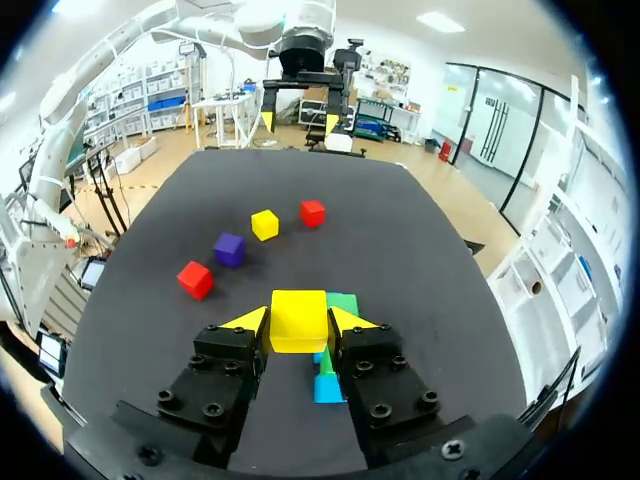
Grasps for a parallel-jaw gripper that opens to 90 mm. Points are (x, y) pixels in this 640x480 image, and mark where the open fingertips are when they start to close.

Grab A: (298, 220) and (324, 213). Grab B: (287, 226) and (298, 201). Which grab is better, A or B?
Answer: A

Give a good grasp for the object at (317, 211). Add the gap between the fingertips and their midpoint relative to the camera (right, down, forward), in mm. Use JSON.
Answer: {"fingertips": [[294, 212], [329, 220]], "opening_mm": 60, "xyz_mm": [9, -27, 356]}

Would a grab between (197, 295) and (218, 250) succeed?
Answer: No

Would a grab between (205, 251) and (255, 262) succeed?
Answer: Yes

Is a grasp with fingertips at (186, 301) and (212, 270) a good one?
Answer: Yes

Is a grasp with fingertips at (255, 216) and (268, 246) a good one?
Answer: Yes

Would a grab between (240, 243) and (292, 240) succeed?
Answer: No

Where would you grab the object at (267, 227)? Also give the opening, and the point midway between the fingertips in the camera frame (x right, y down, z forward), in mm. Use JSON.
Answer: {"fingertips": [[250, 235], [279, 223]], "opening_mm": 53, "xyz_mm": [-62, -5, 321]}

